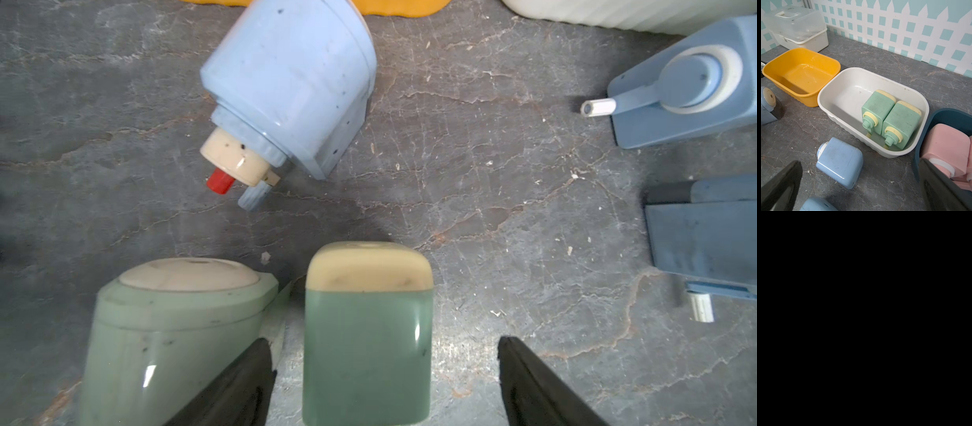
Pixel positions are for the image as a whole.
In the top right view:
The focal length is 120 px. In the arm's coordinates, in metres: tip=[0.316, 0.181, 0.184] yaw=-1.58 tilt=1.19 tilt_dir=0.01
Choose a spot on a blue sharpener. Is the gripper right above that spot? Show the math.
Blue sharpener: pixel (840, 162)
Where the gripper would land: (863, 195)
Offset right in the picture: about -0.034 m
Offset up in the picture: about 0.032 m
Picture right, in the arm's axes = (cos(yaw), sin(yaw)) = (cos(-1.58), sin(-1.58)) = (-0.009, -1.000)
Picture up, in the arm's axes = (-sin(yaw), cos(yaw)) = (1.000, -0.009)
Move = offset right * picture right + offset up * picture up = -0.034 * (-0.009, -1.000) + 0.032 * (1.000, -0.009) = (0.032, 0.034) m
Goal = tip + move = (0.316, 0.181) + (0.032, 0.034) = (0.348, 0.215) m
Length of the move = sqrt(0.032^2 + 0.034^2) = 0.047 m
Lined up (within 0.02 m)? 0.047 >= 0.02, so no
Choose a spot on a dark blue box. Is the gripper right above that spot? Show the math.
Dark blue box: pixel (951, 116)
Where the gripper would land: (863, 195)
Offset right in the picture: about 0.196 m
Offset up in the picture: about 0.124 m
Picture right, in the arm's axes = (cos(yaw), sin(yaw)) = (cos(-1.58), sin(-1.58)) = (-0.009, -1.000)
Picture up, in the arm's axes = (-sin(yaw), cos(yaw)) = (1.000, -0.009)
Move = offset right * picture right + offset up * picture up = 0.196 * (-0.009, -1.000) + 0.124 * (1.000, -0.009) = (0.122, -0.197) m
Goal = tip + move = (0.316, 0.181) + (0.122, -0.197) = (0.438, -0.016) m
Length of the move = sqrt(0.122^2 + (-0.197)^2) = 0.232 m
Lined up (within 0.02 m)? 0.232 >= 0.02, so no
